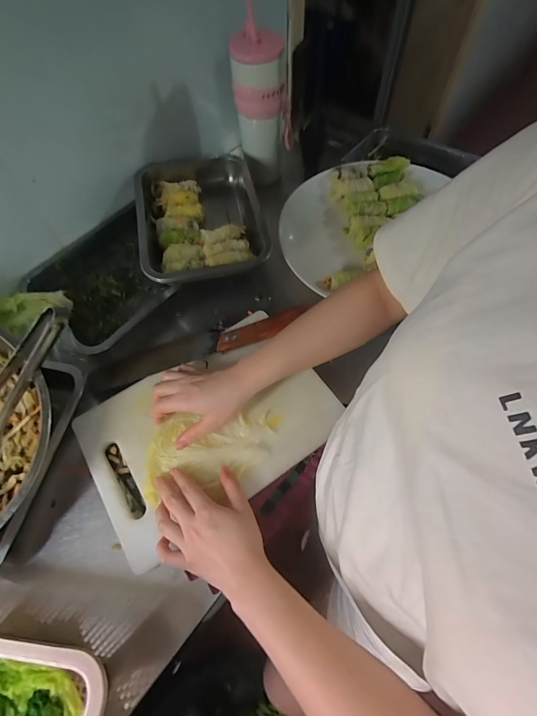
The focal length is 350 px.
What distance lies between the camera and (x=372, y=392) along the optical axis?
258 millimetres

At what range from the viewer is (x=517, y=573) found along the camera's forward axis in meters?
0.153

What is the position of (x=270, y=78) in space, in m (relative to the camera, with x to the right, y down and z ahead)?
(0.003, -0.416, 0.521)

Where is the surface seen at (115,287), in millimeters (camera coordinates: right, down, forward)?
(-243, -112, 558)

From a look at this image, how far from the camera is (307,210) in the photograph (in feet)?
1.967

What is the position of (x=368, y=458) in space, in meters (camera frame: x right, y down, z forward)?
(0.078, 0.079, 0.273)

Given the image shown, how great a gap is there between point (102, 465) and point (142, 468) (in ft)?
0.170

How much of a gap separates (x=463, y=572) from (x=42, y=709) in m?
0.400

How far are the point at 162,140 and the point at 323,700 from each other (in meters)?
0.861

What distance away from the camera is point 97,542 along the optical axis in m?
0.410

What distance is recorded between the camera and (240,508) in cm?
37.7

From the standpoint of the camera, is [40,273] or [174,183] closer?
[40,273]

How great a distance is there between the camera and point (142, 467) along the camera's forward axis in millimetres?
432

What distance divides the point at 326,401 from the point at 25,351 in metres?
0.369

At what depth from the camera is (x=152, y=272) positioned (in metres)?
0.485

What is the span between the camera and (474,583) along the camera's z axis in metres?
0.165

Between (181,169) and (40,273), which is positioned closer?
(40,273)

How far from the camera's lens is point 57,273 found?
21.93 inches

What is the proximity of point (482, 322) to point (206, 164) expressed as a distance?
0.567 meters

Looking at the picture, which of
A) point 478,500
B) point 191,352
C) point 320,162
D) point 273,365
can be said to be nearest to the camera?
point 478,500

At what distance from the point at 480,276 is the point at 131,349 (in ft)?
1.678

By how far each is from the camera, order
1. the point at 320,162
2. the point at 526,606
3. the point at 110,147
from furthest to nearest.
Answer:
the point at 110,147, the point at 320,162, the point at 526,606

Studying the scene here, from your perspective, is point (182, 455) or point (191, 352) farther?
point (191, 352)
